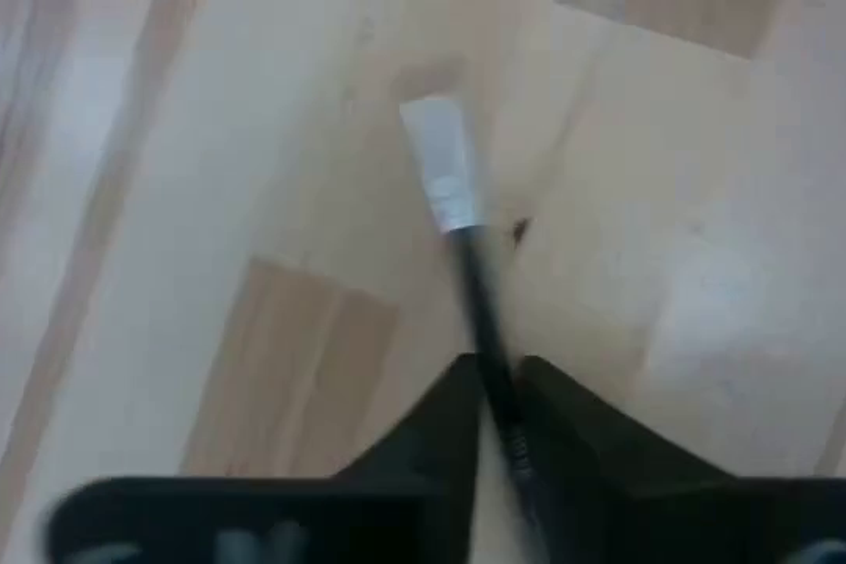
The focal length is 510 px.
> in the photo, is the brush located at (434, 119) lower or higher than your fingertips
In the photo, the brush located at (434, 119) appears higher than the fingertips.
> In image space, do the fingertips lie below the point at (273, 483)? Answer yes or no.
No.
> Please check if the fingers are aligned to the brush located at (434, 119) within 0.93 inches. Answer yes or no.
no
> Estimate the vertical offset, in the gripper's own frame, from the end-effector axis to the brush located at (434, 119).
In the gripper's own frame, the vertical correction needed to align with the brush located at (434, 119) is 5.1 centimeters up.
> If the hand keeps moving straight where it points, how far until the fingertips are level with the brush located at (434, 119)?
The forward offset of the brush located at (434, 119) from the gripper's fingertips along the approach axis is 0.5 centimeters.
